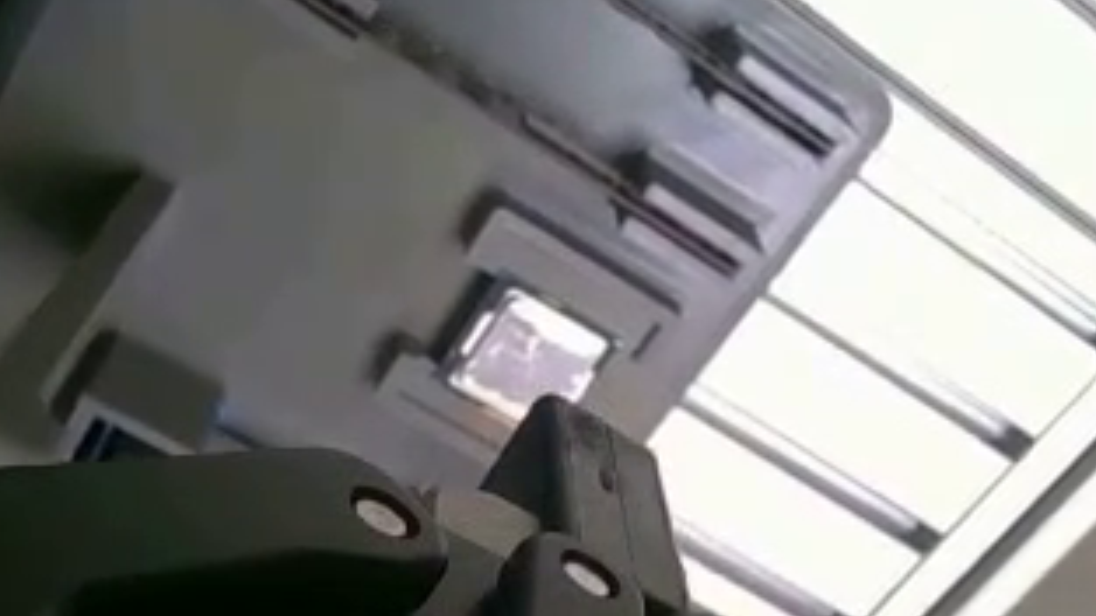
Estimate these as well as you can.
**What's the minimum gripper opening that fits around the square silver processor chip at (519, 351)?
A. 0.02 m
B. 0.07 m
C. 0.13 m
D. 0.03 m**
D. 0.03 m

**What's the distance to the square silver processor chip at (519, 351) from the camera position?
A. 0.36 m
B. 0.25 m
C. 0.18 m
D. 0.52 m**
A. 0.36 m

